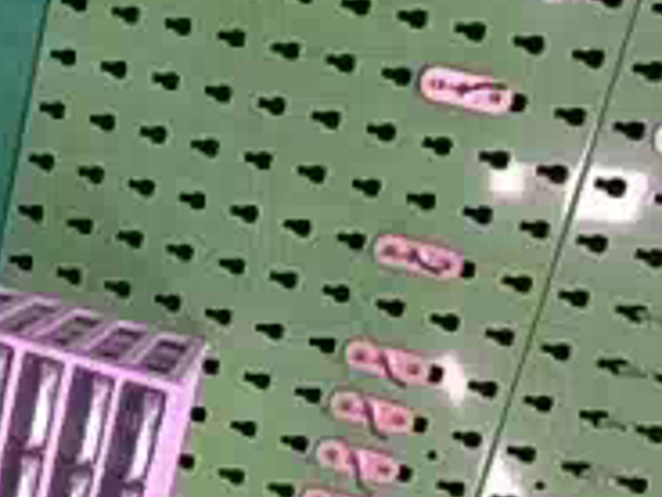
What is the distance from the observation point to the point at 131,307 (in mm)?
718

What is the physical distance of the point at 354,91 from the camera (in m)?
0.703

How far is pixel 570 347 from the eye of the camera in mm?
736

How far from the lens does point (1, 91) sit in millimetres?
635

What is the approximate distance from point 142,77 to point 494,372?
1.368 feet

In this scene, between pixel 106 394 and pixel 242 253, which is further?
pixel 242 253

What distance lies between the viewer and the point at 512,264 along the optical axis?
723mm

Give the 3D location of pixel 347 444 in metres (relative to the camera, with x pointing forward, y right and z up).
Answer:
(0.740, 0.013, -0.184)

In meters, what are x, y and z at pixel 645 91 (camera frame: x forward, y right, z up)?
(0.709, 0.257, 0.130)

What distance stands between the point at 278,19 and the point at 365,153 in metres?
0.140

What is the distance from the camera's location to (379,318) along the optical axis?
727 mm

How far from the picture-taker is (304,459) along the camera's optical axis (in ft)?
2.427

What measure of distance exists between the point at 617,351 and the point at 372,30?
35.3 cm

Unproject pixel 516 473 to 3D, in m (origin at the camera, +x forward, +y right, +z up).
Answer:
(0.745, 0.165, -0.206)

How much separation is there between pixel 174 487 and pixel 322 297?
9.36 inches

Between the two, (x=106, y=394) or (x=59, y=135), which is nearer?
(x=106, y=394)

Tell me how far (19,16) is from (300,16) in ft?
0.803

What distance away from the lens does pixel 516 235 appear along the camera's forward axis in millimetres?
720

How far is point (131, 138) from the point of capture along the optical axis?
0.702 meters

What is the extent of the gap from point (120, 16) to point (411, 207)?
31.9cm
